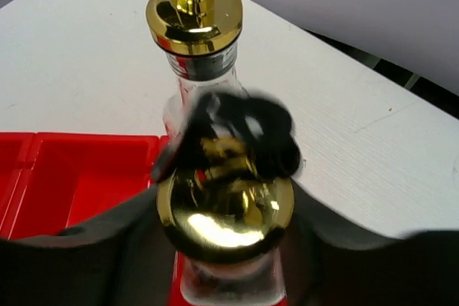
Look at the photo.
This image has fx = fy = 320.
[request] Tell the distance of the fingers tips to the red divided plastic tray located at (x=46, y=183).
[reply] 24.1 cm
